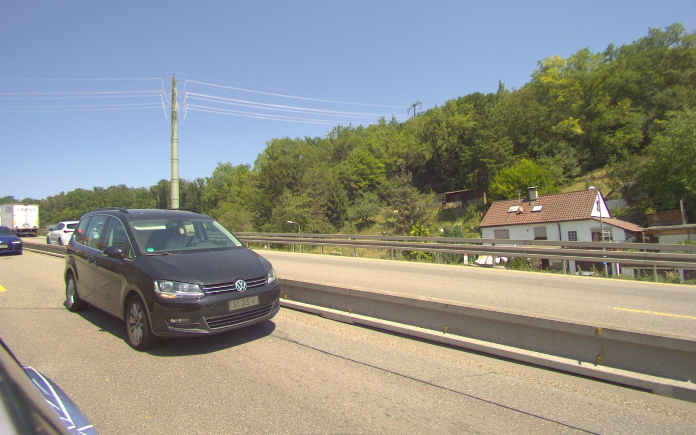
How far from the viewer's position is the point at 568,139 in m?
61.7

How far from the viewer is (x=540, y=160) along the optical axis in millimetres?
59044

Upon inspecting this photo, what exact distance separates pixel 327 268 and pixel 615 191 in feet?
157

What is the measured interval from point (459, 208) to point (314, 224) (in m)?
26.2

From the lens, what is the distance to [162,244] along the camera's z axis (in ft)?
21.7

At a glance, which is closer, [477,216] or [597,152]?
[477,216]

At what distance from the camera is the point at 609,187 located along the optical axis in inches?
1992

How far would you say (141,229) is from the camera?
5979mm

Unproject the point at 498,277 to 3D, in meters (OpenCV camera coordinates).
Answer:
(4.06, 1.56, 9.41)

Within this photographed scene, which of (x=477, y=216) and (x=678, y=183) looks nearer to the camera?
(x=678, y=183)

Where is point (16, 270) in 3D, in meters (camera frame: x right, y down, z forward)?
(-11.15, 1.79, 12.37)

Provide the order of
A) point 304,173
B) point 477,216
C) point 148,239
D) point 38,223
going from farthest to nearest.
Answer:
point 304,173, point 477,216, point 38,223, point 148,239

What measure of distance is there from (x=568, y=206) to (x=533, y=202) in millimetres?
4105

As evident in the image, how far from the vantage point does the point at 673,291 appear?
24.5ft

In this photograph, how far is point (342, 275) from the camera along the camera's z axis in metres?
10.1

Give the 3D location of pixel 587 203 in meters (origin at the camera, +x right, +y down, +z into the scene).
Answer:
(23.50, -1.16, 34.68)

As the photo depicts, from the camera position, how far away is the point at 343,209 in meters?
72.0

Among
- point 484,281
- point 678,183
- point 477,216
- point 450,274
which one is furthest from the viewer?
point 477,216

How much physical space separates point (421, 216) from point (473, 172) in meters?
25.4

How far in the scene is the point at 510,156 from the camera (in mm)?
57439

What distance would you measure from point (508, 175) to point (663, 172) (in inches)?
622

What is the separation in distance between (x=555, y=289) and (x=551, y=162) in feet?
165

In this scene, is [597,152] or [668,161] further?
[597,152]
